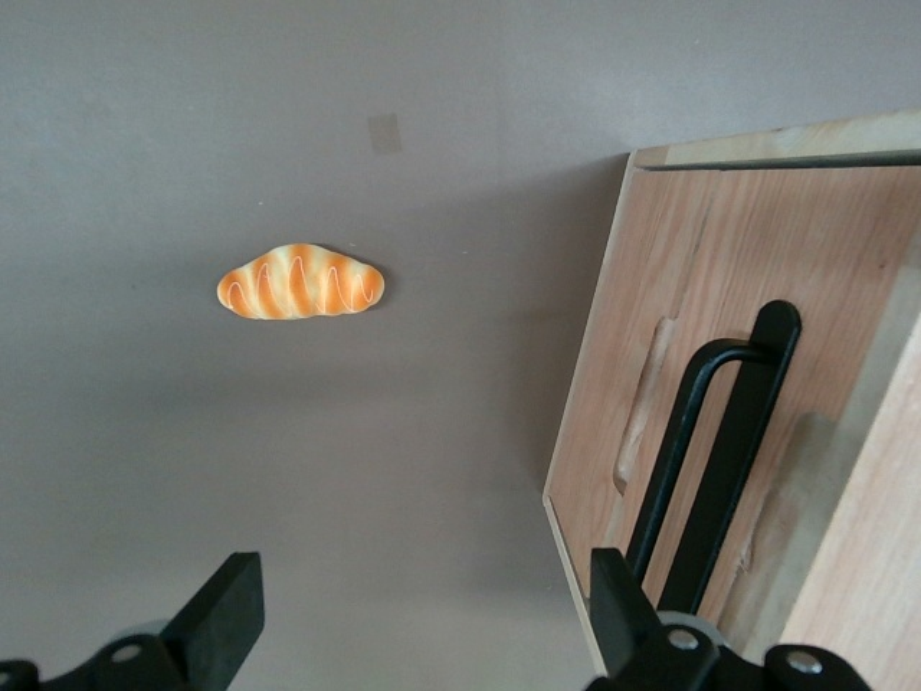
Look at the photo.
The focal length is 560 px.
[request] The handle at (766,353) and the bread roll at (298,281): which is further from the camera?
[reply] bread roll
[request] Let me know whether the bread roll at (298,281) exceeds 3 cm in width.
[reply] yes
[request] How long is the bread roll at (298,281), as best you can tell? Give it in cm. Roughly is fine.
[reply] 13
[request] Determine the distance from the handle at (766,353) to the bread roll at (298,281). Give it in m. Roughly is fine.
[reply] 0.34
